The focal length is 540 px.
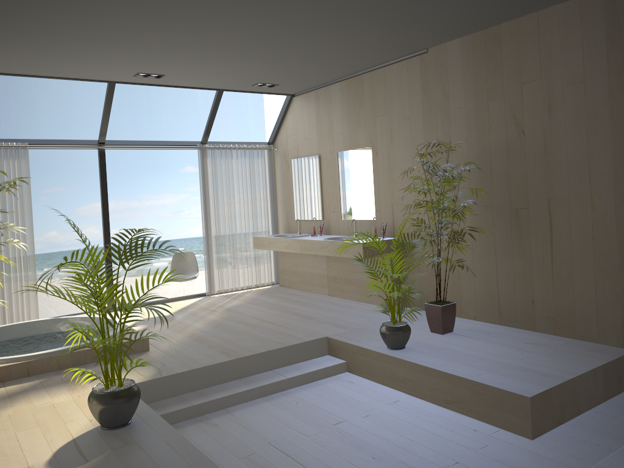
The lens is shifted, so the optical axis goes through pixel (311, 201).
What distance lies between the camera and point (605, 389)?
3809 mm

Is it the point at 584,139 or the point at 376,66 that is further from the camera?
the point at 376,66

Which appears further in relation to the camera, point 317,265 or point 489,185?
point 317,265

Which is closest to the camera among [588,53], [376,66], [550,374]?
[550,374]

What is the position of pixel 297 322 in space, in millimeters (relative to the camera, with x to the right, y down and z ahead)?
(-156, 1257, 5632)

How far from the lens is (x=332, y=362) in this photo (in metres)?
4.74

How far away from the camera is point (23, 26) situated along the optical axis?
4.21m

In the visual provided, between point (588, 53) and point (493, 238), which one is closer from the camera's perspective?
point (588, 53)

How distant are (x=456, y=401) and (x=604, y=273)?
160 cm

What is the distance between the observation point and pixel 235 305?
6.71 metres

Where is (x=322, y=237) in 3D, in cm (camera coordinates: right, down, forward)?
(14, 45, 684)

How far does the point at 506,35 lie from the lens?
4.82 m

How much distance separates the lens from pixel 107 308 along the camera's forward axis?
3133mm

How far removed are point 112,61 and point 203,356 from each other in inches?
118

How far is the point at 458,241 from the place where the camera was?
477cm

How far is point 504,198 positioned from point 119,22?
362cm

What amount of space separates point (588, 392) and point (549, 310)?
1016mm

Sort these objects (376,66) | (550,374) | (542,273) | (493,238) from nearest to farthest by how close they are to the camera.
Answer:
1. (550,374)
2. (542,273)
3. (493,238)
4. (376,66)

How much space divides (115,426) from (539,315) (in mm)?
3506

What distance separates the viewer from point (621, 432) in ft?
10.9

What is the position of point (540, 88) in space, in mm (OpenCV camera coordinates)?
(1938, -959, 4581)

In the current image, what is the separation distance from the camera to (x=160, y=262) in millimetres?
17155

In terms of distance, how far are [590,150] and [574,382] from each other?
5.92 feet
